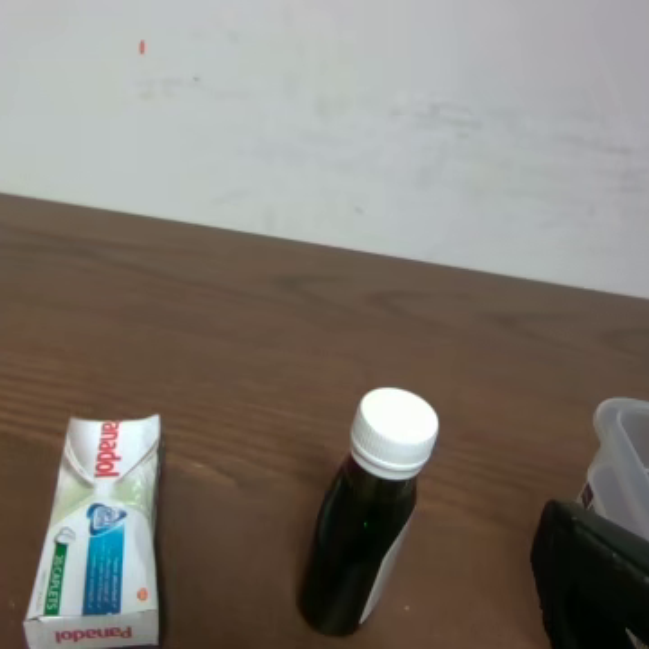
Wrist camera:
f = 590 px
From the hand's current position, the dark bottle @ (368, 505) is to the right.
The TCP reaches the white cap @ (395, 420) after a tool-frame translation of 56mm right, 52mm down and 106mm forward.
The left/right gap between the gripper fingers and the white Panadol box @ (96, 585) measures 58mm left.
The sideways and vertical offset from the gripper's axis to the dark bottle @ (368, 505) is 48mm right and 85mm down.
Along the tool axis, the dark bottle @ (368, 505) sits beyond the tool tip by 98mm.
